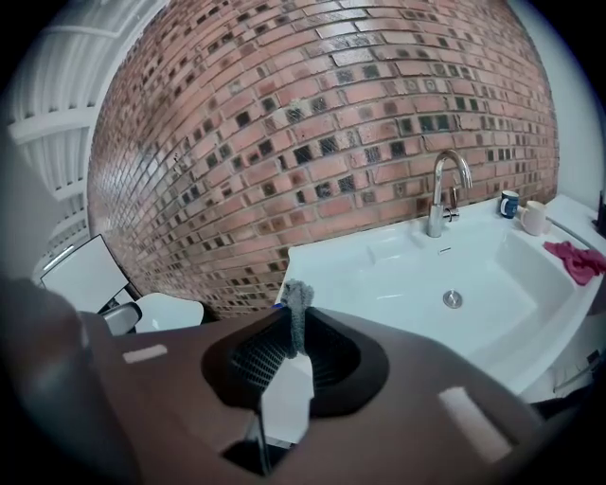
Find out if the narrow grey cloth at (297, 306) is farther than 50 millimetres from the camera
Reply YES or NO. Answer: YES.
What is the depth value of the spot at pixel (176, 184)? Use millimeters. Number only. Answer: 487
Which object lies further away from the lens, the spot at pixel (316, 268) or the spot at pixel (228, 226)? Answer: spot at pixel (228, 226)
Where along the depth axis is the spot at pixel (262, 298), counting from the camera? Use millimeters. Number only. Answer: 737
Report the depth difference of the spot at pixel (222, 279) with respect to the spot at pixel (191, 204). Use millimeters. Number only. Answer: 203
